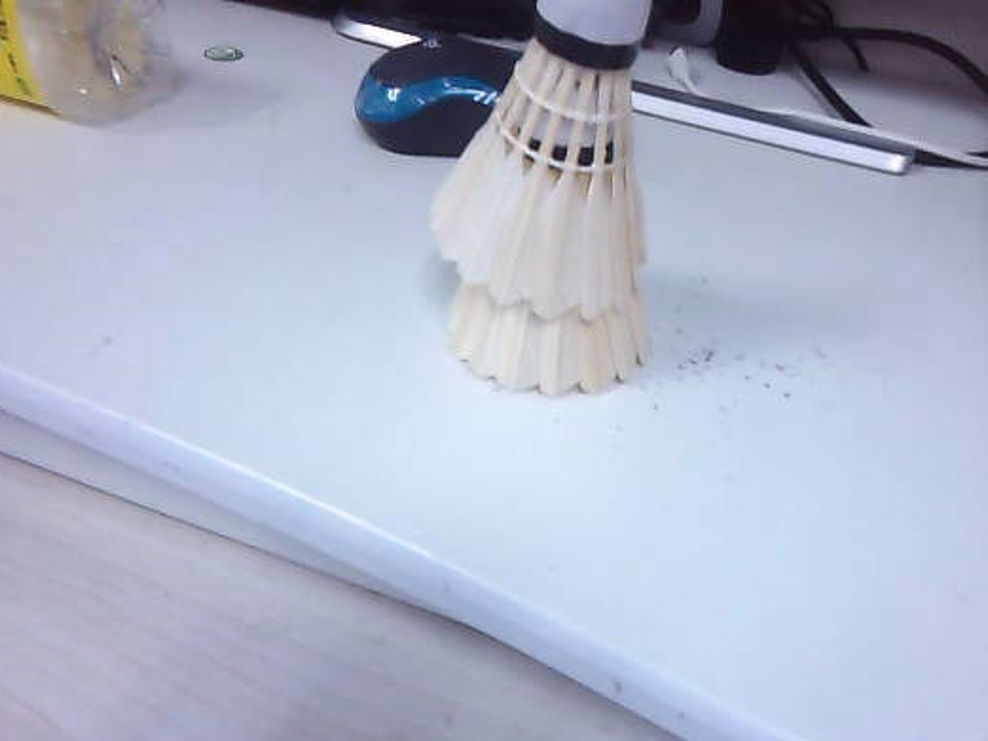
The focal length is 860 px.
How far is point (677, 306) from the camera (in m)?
0.292
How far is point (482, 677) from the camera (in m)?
0.243
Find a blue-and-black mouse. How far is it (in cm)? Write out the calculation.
Pixel: (425, 95)
Edge pixels: (411, 152), (449, 39)
Apparent size = √((449 - 411)² + (152 - 39)²) = 119 px
Real size ≈ 4.8 cm
Depth = focal length × real size / apparent size = 860 × 4.8 / 119 = 34.7 cm
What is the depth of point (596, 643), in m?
0.187
